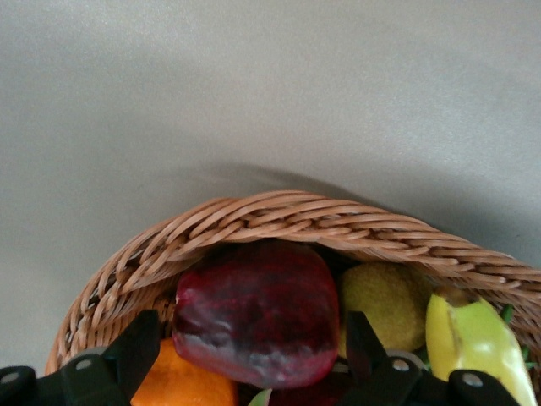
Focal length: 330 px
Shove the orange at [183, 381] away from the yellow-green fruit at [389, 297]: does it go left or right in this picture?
Left
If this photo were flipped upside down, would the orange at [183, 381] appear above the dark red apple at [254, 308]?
Yes
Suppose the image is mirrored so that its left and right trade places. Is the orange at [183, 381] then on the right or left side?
Right
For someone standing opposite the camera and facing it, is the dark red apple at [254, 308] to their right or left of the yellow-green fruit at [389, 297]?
Right
